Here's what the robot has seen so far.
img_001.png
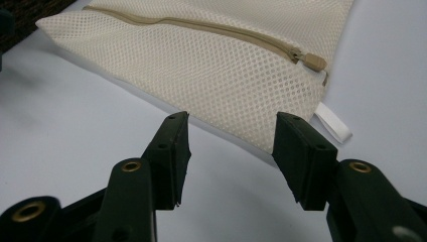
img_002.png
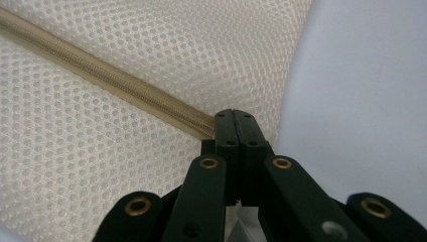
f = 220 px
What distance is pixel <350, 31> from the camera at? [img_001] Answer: 21.1 centimetres
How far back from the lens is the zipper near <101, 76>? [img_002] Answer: 9.9 centimetres
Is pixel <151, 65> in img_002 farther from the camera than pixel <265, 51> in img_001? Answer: no
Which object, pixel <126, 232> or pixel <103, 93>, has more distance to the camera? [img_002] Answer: pixel <103, 93>
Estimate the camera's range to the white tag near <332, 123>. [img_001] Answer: 16.3 centimetres
